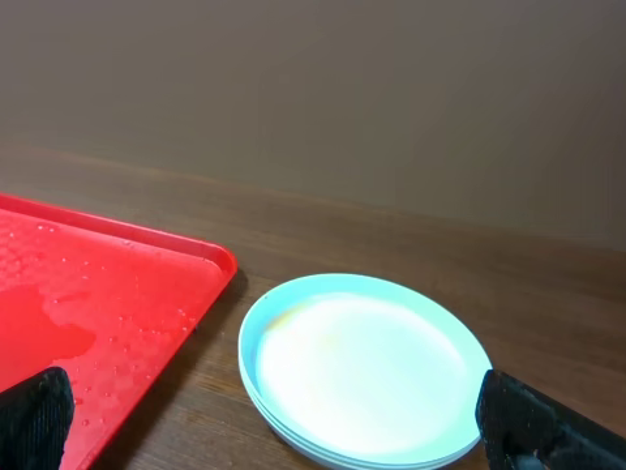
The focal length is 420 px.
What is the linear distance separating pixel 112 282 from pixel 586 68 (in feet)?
1.823

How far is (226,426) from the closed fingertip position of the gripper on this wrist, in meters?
0.208

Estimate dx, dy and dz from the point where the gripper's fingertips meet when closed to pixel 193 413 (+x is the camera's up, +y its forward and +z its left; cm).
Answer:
(-8.6, 18.5, 7.2)

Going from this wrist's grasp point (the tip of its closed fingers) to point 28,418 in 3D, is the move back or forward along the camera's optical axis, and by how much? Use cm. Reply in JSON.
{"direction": "back", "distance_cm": 2.1}

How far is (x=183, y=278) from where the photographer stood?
1.342ft

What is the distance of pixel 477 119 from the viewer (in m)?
0.540

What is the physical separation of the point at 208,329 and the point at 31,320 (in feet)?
0.482

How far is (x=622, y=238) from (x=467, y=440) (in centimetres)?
44.7

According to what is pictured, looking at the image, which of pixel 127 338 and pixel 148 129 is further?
pixel 148 129

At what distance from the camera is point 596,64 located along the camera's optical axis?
492mm

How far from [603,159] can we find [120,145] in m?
0.673

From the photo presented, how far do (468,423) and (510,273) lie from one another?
0.839 feet

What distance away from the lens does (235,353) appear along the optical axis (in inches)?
13.11

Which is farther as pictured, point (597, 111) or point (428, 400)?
point (597, 111)

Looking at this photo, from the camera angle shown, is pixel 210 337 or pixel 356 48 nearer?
pixel 210 337

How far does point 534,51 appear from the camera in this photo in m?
0.496

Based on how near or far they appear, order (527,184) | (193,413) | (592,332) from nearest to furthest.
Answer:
(193,413) → (592,332) → (527,184)

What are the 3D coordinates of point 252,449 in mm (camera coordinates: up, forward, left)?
(-135, 263, 39)

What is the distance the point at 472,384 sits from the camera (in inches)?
12.28

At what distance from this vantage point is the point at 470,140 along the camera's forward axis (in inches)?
21.78

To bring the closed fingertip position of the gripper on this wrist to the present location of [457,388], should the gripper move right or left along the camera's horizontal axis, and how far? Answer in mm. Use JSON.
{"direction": "right", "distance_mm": 112}

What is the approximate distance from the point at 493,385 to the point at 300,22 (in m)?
0.530

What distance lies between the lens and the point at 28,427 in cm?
7.4

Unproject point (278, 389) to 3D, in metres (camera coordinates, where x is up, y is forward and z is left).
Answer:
(-0.110, 0.300, 0.025)

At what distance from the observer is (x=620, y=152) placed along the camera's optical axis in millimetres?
527

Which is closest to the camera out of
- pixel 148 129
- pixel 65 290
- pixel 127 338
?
pixel 127 338

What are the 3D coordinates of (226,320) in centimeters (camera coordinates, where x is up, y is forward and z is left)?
(-7.5, 36.6, 7.7)
